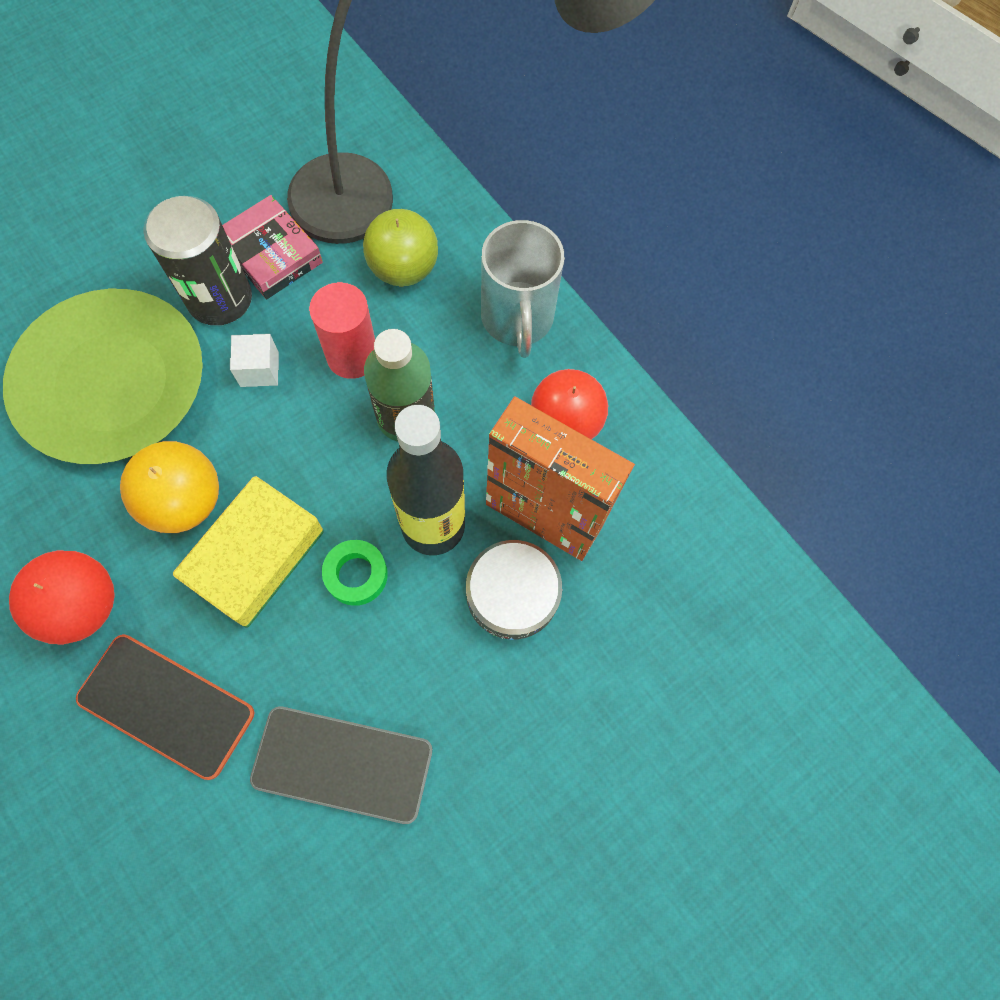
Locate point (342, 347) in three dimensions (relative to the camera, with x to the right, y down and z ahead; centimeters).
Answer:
(-14.5, -14.0, 75.9)

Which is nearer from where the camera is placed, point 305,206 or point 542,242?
point 542,242

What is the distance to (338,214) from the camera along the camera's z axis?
2.814 feet

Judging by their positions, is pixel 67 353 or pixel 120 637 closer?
pixel 120 637

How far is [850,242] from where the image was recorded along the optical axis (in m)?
1.611

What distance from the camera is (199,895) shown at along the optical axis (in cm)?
66.8

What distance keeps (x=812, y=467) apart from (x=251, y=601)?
3.551 feet

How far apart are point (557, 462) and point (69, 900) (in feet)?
1.726

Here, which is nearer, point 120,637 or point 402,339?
point 402,339

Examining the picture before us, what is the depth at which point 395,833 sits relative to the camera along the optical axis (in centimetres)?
68.7

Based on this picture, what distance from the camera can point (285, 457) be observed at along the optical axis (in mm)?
790

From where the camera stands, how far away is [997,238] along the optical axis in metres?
1.625

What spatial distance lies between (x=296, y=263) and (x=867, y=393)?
1.109 metres

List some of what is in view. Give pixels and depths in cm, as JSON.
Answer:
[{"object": "cylinder", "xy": [343, 328], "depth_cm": 73.5}, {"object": "mug", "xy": [520, 267], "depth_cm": 83.0}]

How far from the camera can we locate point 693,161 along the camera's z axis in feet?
5.451

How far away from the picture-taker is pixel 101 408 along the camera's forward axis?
31.32 inches

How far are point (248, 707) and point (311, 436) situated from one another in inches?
10.15

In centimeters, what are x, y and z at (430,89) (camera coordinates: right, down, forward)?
(-14.3, -84.6, 169.9)
